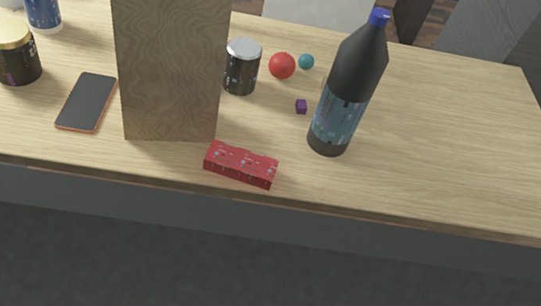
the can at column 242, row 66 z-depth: 0.898m
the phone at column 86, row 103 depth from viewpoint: 0.866m
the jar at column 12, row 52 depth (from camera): 0.807m
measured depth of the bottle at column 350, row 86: 0.759m
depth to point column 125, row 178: 0.808m
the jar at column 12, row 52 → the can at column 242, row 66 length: 0.424m
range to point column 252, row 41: 0.920m
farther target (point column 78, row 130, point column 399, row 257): Point column 78, row 130
